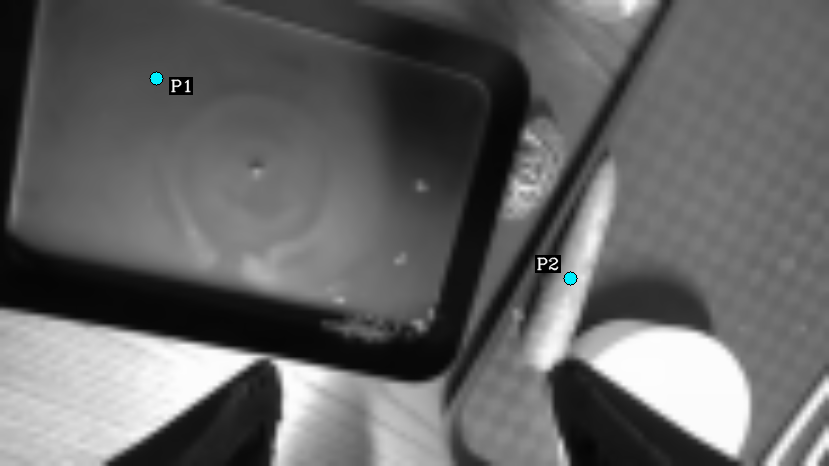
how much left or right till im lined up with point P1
0.144 m left to line up with point P1.

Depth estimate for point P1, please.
0.230 m.

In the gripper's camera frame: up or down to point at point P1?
Up, in the image.

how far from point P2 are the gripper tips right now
Around 0.184 m, I'd say.

